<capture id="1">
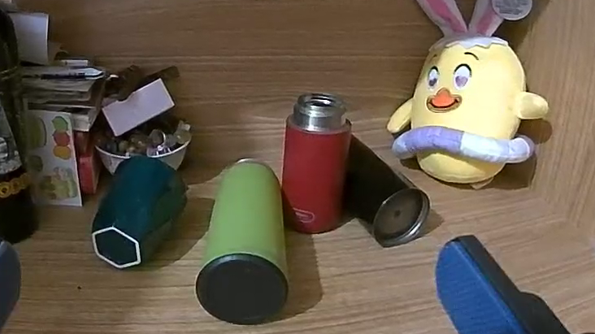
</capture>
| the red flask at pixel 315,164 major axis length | 13.4 centimeters |
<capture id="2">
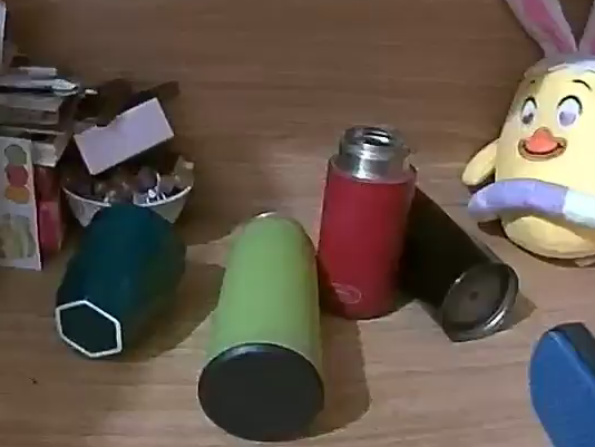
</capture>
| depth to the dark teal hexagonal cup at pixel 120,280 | 39.9 centimeters |
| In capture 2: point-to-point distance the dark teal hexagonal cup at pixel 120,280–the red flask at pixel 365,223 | 16.4 centimeters |
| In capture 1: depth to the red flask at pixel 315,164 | 44.5 centimeters |
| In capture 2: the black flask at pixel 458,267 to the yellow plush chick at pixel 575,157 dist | 16.3 centimeters |
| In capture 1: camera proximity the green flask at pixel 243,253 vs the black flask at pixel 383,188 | the green flask |
